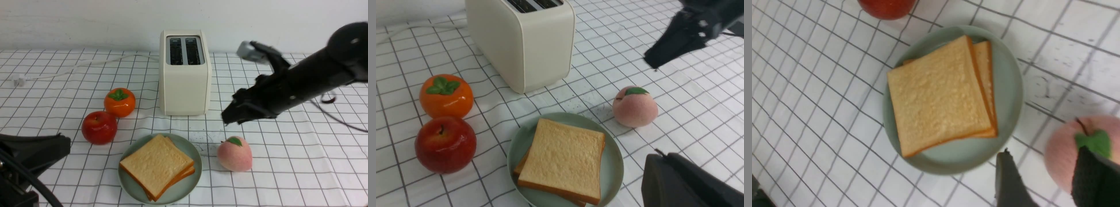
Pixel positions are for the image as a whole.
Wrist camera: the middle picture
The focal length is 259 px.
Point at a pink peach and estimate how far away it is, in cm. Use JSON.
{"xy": [634, 106], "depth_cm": 43.3}
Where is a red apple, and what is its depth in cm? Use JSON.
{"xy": [445, 144], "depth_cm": 33.7}
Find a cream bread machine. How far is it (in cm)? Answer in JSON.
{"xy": [525, 51], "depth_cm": 41.3}
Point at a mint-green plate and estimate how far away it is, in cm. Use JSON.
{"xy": [614, 169], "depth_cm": 41.5}
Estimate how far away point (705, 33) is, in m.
0.307
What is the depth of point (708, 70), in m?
0.664
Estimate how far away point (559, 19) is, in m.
0.416
